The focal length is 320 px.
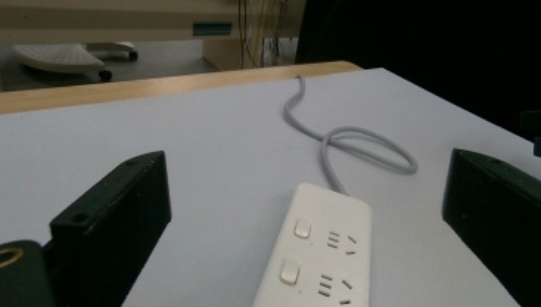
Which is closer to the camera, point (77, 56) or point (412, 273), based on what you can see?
point (412, 273)

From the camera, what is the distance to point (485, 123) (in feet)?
1.891

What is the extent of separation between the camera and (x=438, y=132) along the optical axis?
0.509 meters

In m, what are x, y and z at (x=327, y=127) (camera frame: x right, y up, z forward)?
(0.082, 0.037, 0.454)

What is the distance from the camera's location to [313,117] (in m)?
0.471

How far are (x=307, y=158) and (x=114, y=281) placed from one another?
1.058 feet

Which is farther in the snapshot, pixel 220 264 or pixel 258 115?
pixel 258 115

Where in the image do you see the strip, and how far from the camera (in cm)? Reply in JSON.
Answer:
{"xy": [320, 263], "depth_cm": 22.9}

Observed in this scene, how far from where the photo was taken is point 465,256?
30.1 cm

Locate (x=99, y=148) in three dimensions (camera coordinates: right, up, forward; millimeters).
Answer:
(-177, 6, 331)

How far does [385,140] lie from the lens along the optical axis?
1.462 ft

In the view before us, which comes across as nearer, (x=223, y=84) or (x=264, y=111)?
(x=264, y=111)

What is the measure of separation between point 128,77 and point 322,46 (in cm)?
103.7

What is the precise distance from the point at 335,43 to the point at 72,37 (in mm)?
1076

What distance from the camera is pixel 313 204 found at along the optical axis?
0.279 m

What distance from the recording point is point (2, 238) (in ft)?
0.759

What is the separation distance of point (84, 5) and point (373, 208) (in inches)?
52.73

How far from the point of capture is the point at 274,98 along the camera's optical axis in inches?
19.60
